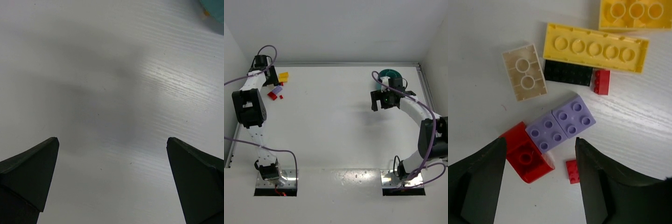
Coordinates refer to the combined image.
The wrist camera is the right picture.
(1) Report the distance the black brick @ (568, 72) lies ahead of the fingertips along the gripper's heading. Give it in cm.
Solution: Roughly 7.8cm ahead of the tips.
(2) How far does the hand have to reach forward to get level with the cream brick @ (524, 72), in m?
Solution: 0.067m more.
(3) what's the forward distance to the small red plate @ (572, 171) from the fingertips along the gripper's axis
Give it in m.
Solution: Approx. 0.013m.
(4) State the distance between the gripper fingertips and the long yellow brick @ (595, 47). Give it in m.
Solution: 0.103m.
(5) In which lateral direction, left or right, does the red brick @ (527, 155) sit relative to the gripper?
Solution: Left, as far as I can tell.
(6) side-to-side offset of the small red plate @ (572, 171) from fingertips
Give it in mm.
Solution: Looks like 33mm to the right.
